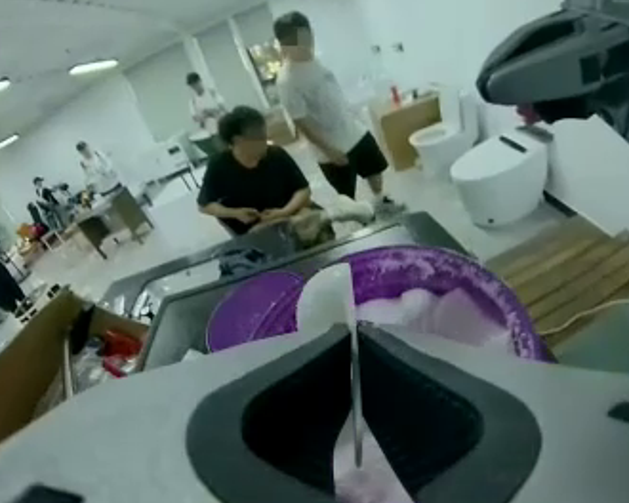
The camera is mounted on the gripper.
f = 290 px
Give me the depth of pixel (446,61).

Maybe 217 cm.

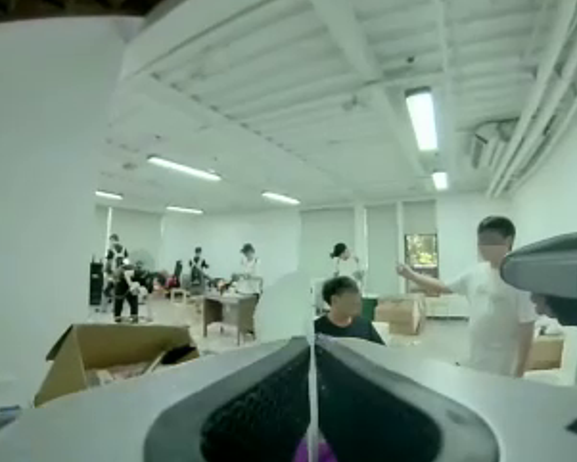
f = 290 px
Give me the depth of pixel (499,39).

Maybe 147 cm.

